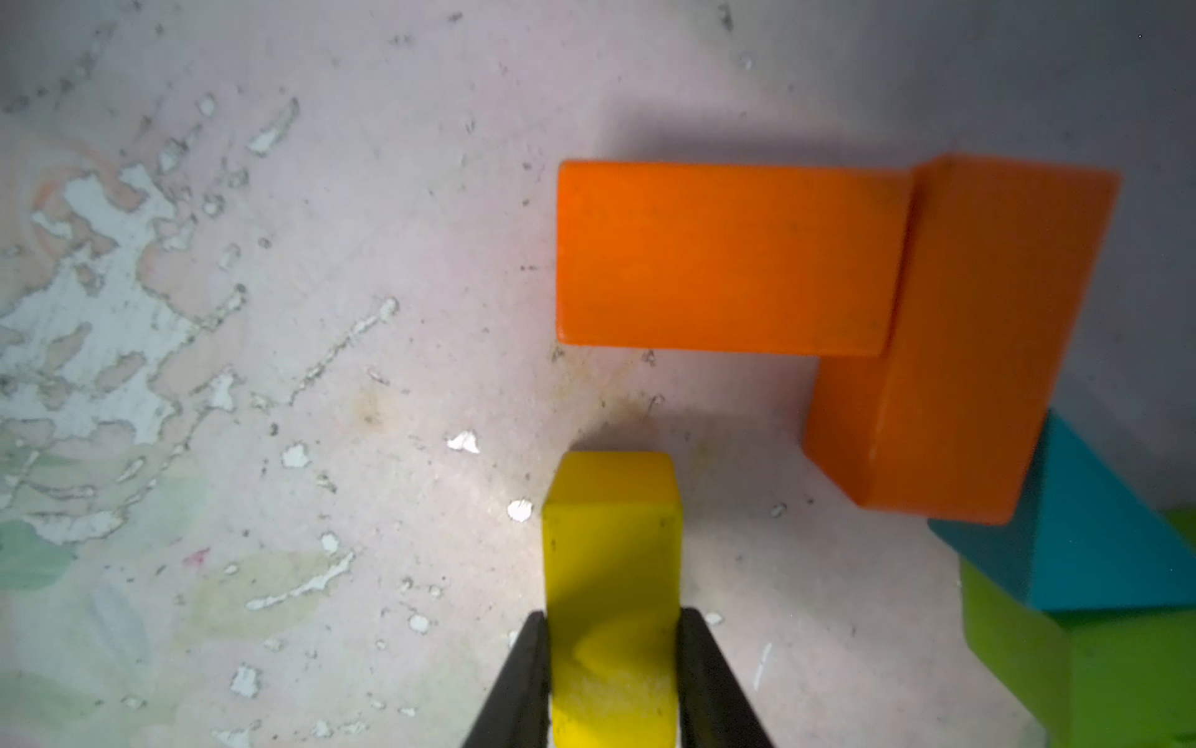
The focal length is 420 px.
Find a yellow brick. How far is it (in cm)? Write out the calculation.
Location: (612, 507)
Edges: (547, 599), (678, 599)
Apparent size = 678 - 547 = 131 px
Real size ≈ 2.7 cm
Depth = focal length × real size / apparent size = 420 × 2.7 / 131 = 8.7 cm
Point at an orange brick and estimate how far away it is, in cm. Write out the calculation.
Location: (707, 258)
Edges: (558, 254), (899, 263)
Apparent size = √((899 - 558)² + (263 - 254)²) = 341 px
Real size ≈ 6.0 cm
Depth = focal length × real size / apparent size = 420 × 6.0 / 341 = 7.4 cm
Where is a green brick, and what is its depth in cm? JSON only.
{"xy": [1098, 671], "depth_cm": 8.7}
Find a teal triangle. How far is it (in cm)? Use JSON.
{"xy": [1086, 551], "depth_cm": 8.3}
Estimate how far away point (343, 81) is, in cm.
9.8
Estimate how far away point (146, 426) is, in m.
0.12
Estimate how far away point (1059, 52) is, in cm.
9.0
